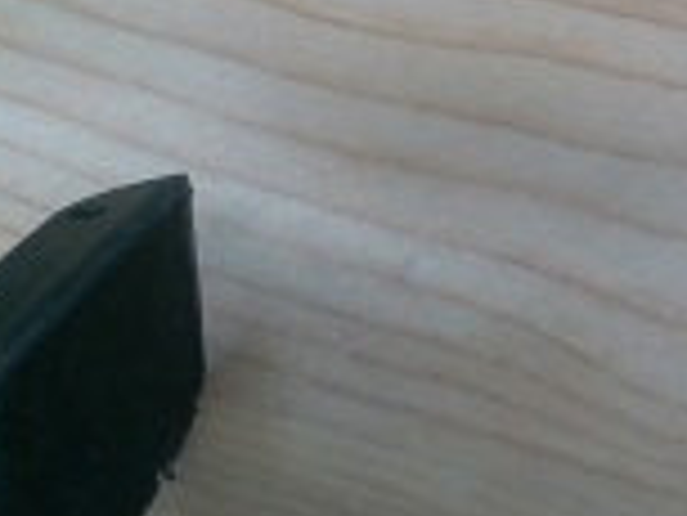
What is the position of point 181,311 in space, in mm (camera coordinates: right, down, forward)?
(-14, 5, 88)

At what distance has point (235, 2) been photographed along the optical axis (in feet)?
0.417

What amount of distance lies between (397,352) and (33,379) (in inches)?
1.83

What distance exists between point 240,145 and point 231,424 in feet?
0.109

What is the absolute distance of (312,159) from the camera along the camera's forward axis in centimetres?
11.6

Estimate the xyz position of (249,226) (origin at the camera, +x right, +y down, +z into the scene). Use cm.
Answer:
(-1.0, -0.4, 11.4)

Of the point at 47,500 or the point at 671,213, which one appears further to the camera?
the point at 671,213

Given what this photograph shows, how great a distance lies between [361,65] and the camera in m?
0.121

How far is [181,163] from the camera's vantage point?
118 millimetres

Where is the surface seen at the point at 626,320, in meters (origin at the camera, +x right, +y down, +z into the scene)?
(0.030, 0.007, 0.102)

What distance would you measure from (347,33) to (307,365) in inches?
1.70

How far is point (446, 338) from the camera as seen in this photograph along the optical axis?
10.5 cm

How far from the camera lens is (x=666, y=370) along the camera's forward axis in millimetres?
99

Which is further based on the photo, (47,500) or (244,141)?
(244,141)

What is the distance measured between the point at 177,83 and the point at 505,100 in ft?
0.132

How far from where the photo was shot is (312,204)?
0.373 ft

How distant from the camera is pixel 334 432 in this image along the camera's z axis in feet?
0.337

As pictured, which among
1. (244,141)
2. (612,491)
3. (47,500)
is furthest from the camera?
(244,141)

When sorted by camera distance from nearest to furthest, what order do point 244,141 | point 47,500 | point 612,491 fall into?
point 47,500
point 612,491
point 244,141

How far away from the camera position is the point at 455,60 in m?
0.119
